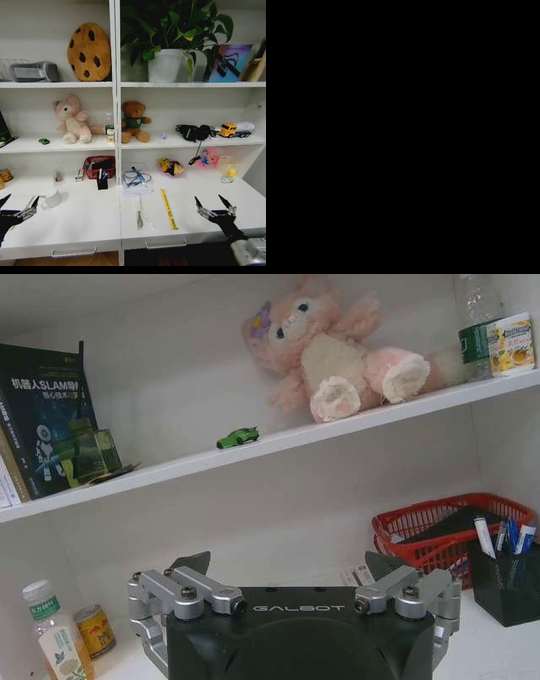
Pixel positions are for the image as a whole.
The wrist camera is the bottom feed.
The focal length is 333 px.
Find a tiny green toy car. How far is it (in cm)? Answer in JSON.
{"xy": [238, 437], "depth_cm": 52.3}
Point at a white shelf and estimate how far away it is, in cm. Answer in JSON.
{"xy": [279, 443], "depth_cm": 46.8}
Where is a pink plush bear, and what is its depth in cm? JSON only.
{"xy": [333, 345], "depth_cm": 55.8}
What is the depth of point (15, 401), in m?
0.543
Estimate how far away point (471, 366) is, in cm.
53.9
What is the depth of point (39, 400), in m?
0.584
